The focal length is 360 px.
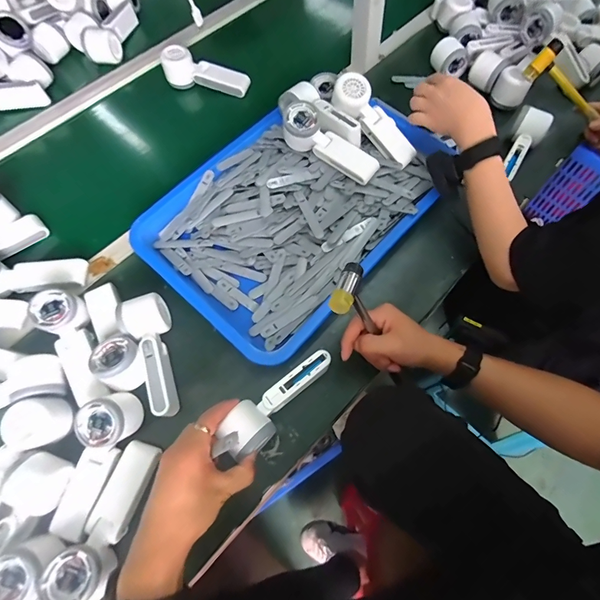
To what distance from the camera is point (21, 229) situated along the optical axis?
0.61m

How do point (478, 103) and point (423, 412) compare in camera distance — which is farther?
point (478, 103)

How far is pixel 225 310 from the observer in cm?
53.9

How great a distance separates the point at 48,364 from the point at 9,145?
1.617 feet

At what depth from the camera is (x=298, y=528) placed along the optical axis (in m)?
1.07

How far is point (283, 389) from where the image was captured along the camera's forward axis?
17.60 inches

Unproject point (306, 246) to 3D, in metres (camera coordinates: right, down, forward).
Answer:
(0.012, -0.082, 0.550)

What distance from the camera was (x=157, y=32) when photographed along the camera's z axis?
1.11 metres

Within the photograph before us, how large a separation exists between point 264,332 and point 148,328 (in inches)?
6.12

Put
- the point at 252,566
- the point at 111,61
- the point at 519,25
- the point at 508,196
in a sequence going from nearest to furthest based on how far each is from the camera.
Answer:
the point at 508,196 → the point at 519,25 → the point at 111,61 → the point at 252,566

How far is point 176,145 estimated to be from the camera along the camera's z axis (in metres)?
0.83

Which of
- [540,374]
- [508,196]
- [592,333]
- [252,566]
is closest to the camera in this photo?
[540,374]

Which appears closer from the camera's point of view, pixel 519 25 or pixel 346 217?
pixel 346 217

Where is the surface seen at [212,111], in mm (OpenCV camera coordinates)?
(-186, -409, 790)

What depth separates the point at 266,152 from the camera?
611mm

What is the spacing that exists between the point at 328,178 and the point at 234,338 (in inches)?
11.69

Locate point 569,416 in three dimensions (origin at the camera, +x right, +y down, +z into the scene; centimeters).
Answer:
(31.1, 13.5, 38.8)

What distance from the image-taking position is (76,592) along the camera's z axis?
38.8 cm

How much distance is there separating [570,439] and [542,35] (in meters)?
0.72

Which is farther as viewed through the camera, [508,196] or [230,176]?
[230,176]

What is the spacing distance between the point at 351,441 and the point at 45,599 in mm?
350

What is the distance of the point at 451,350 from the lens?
17.06 inches

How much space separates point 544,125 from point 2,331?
902 millimetres
